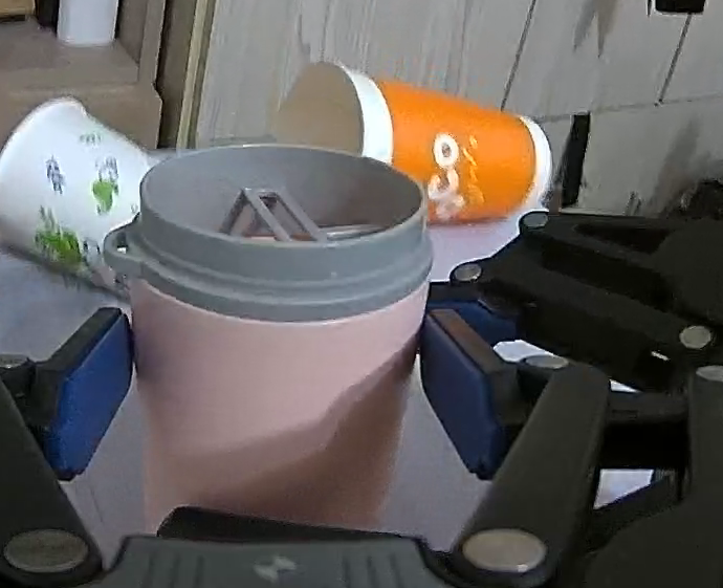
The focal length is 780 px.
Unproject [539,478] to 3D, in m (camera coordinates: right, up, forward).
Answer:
(0.018, -0.019, 0.075)

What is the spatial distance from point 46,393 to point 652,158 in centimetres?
126.3

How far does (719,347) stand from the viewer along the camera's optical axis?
16.0 cm

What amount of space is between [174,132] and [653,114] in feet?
2.55

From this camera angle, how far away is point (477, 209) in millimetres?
417

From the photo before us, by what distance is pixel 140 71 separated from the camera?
27.47 inches

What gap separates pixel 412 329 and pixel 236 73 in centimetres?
59.0

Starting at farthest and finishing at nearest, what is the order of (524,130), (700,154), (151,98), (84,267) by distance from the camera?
(700,154)
(151,98)
(524,130)
(84,267)

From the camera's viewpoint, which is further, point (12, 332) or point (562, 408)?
point (12, 332)

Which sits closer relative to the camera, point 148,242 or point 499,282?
point 148,242

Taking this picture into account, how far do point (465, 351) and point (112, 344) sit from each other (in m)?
0.06

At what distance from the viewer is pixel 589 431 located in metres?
0.09

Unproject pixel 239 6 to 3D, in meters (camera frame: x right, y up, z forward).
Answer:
(-0.104, 0.248, 0.639)

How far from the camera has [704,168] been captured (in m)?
1.36

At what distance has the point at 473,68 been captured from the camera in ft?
2.75

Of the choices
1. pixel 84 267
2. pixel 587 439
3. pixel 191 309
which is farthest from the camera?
pixel 84 267

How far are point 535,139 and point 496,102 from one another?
490 mm

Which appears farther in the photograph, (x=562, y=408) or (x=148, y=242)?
(x=148, y=242)

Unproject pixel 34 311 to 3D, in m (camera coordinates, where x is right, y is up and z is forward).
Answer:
(-0.131, -0.011, 0.297)

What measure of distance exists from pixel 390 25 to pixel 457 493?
56.9 cm

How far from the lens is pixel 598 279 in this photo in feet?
0.63

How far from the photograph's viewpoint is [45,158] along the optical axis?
0.937 ft

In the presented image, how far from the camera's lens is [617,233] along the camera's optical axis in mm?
199
